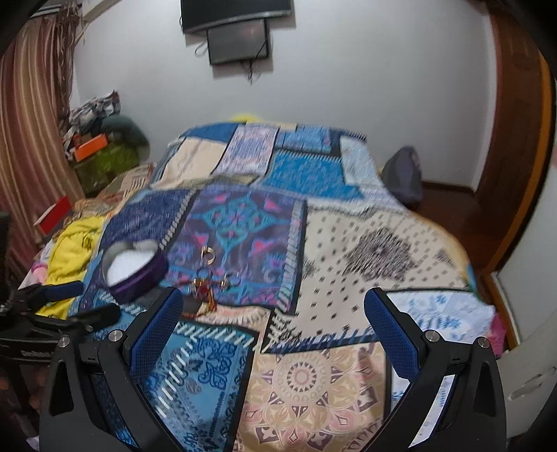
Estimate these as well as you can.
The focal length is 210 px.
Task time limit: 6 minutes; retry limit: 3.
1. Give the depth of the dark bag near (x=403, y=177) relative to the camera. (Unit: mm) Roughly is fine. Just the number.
1208
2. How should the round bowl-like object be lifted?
Grip its rim gently and keep it level.
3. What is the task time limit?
The task time limit is 6 minutes.
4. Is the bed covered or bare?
The bed is covered with a patterned patchwork spread.
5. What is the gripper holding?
The gripper isn't holding anything.
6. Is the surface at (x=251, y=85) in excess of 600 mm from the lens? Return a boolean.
true
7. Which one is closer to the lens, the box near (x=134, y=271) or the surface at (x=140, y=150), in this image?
box near (x=134, y=271)
